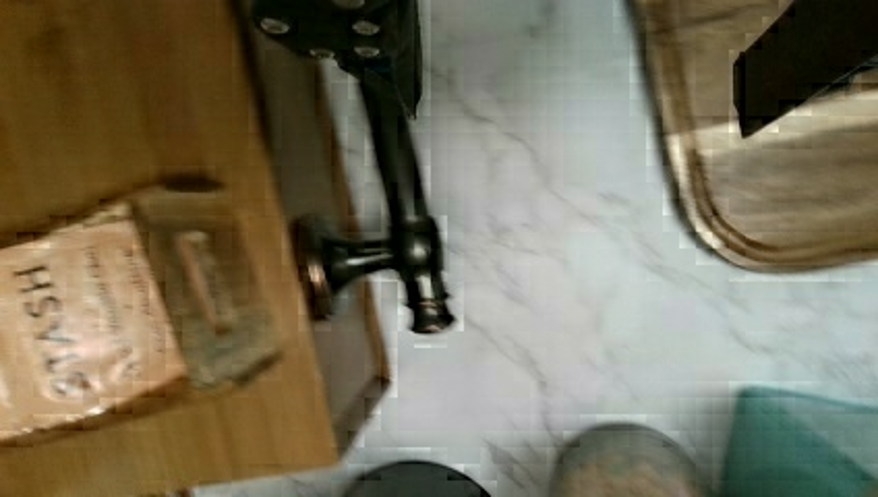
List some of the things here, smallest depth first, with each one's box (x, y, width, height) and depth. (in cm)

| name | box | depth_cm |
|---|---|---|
| stasher bag box | [0, 186, 280, 259] | 24.4 |
| wooden drawer | [0, 0, 387, 497] | 27.5 |
| teal container | [721, 387, 157, 110] | 35.1 |
| wooden tray | [634, 0, 244, 271] | 35.8 |

